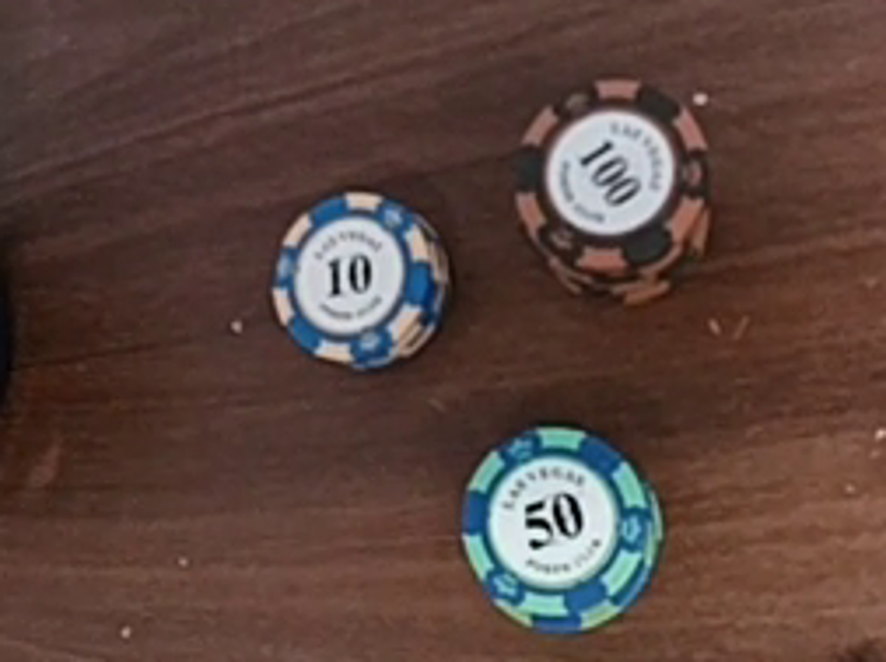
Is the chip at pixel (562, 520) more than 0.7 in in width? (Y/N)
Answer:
Y.
